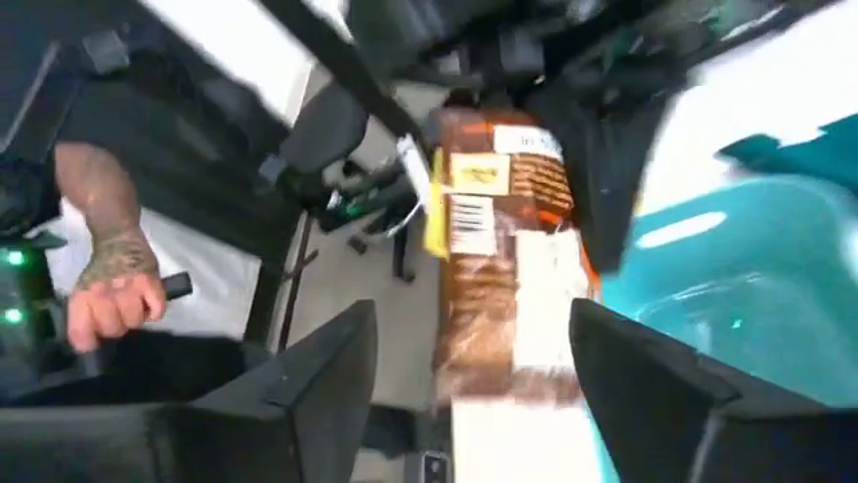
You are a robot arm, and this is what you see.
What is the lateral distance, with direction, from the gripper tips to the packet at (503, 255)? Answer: 0.4 in to the right
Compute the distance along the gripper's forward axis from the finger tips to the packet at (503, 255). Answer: 1.7 in
